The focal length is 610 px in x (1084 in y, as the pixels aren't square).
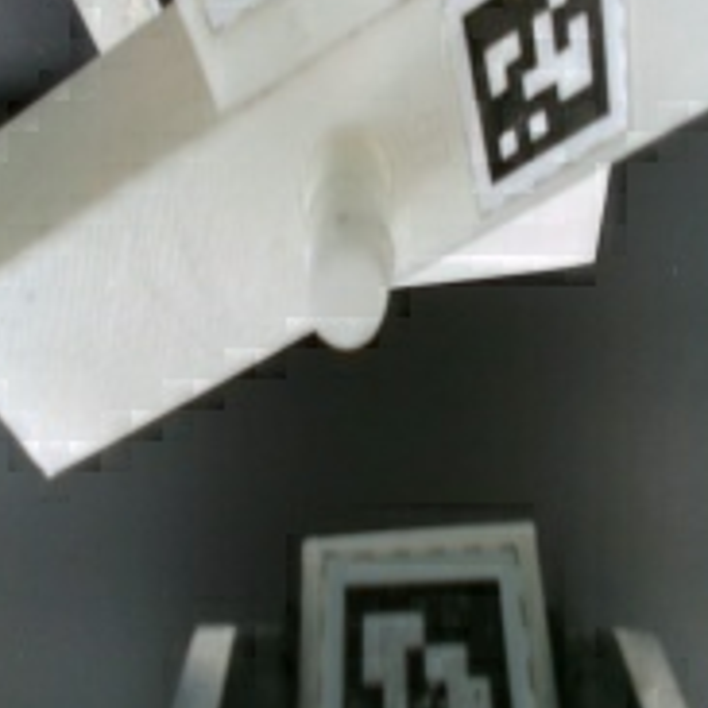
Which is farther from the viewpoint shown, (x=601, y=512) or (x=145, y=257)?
(x=601, y=512)

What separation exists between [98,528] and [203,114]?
0.266 m

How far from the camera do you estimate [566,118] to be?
97 millimetres

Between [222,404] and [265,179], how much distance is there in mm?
196

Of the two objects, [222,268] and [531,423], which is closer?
[222,268]

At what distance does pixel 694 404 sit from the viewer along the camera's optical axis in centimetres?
28.8

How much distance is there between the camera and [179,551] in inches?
13.41

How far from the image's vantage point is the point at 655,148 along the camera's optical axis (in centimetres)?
22.5

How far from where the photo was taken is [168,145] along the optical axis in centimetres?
10.2

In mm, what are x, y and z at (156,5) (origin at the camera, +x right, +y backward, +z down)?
(-52, -165, -52)

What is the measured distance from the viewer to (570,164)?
10.1cm

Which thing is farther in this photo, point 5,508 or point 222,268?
point 5,508

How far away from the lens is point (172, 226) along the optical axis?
10.5 centimetres

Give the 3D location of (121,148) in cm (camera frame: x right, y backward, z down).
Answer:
(-4.0, -10.8, -2.0)

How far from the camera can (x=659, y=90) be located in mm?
96

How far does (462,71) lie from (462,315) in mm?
173

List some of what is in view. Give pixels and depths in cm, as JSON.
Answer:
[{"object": "short round white peg", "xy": [346, 245], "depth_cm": 8.9}, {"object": "chair", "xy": [218, 206], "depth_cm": 10.3}]

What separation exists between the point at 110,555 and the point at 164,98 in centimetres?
26.9
